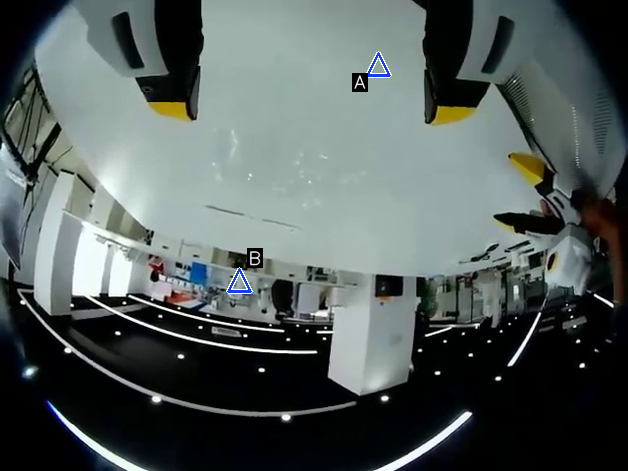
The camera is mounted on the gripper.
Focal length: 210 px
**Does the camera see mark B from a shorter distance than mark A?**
No.

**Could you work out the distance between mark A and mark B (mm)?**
2422 millimetres.

